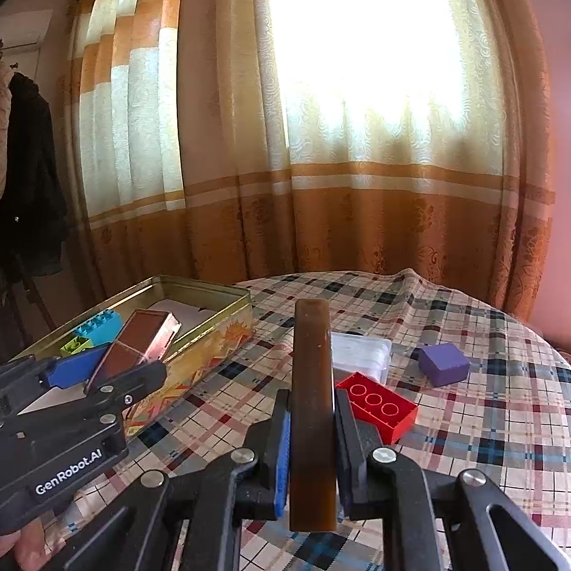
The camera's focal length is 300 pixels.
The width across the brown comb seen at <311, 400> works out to 16 millimetres.
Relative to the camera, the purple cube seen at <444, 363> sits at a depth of 246 millimetres.
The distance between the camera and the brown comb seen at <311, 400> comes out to 109 millimetres.
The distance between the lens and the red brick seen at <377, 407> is 209 millimetres.
